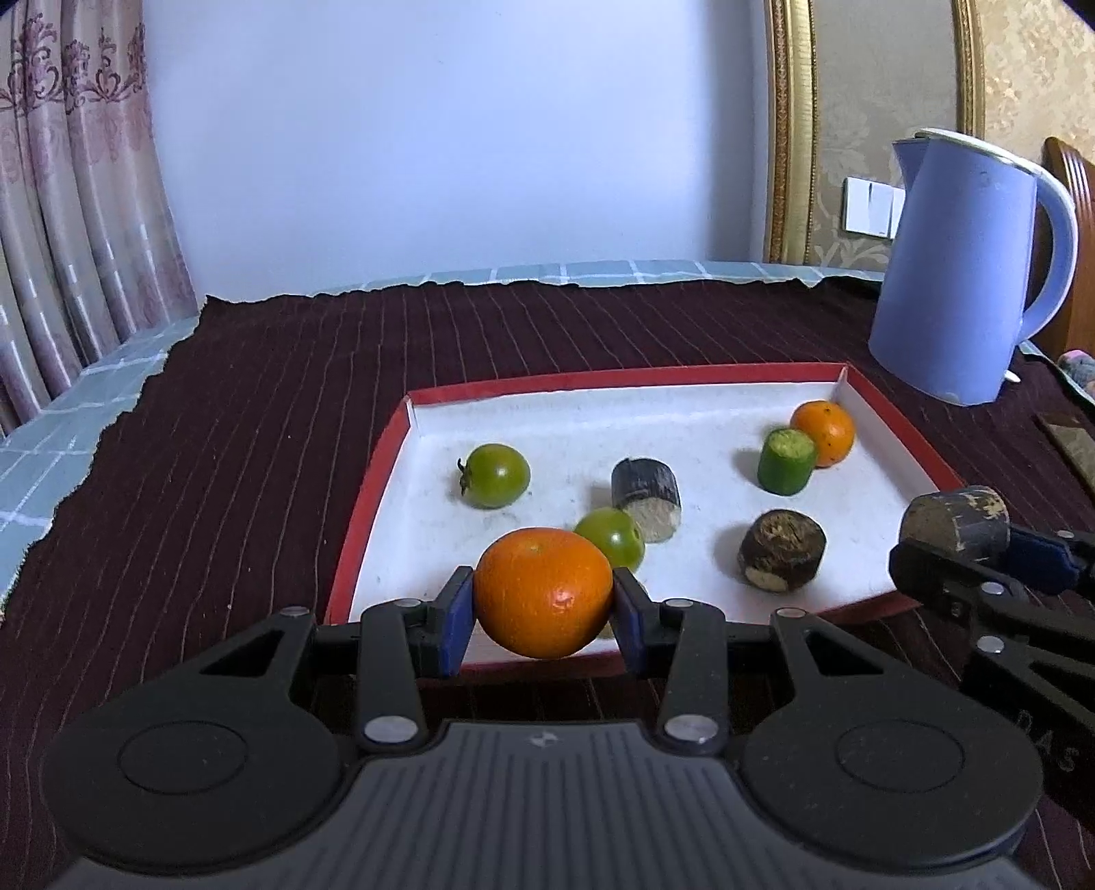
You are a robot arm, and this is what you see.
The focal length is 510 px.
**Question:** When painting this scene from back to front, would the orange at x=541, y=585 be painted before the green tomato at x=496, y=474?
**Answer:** no

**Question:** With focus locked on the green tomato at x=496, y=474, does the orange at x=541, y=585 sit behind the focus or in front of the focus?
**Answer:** in front of the focus

